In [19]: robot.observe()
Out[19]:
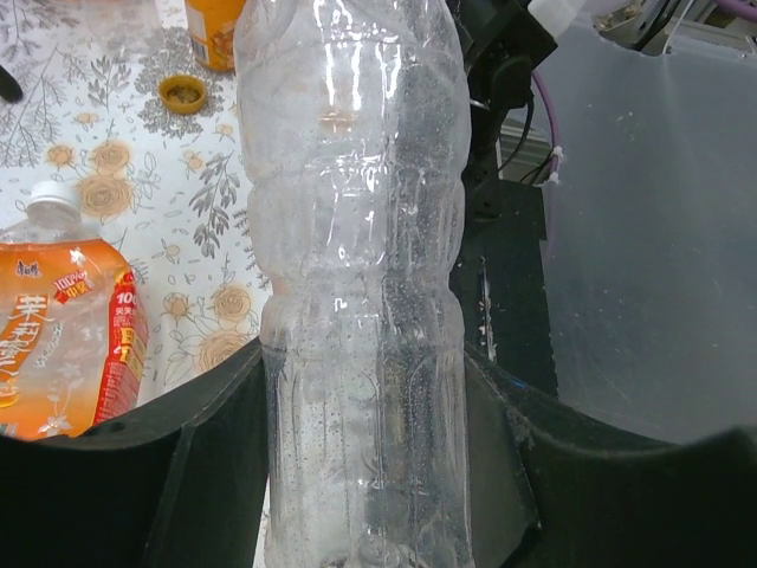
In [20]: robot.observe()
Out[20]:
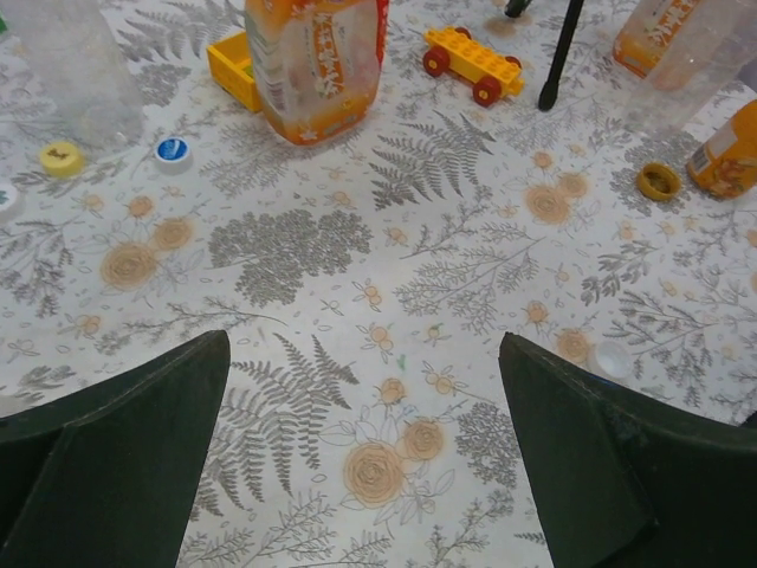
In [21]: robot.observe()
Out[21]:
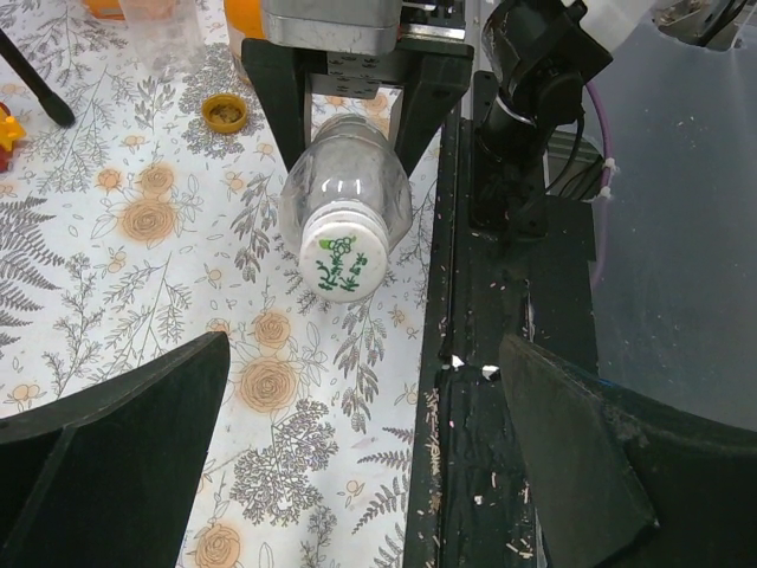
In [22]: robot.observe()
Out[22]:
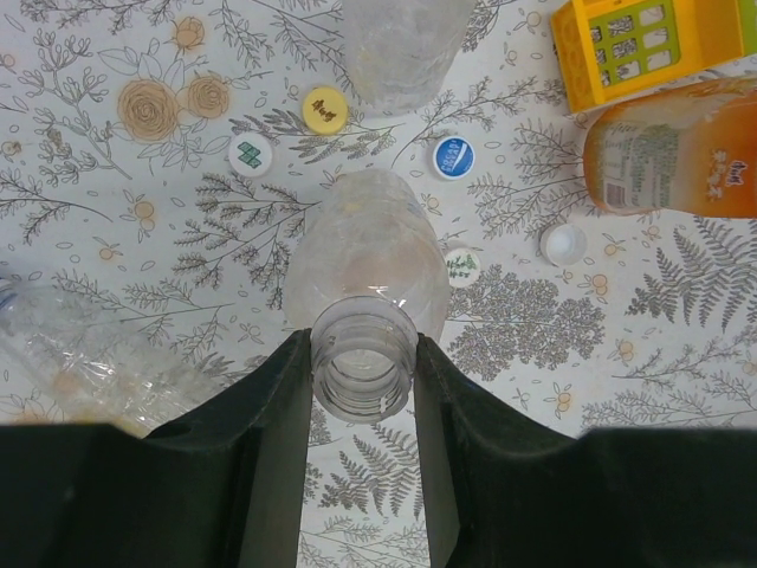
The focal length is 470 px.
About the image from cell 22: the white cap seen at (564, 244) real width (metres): 0.032
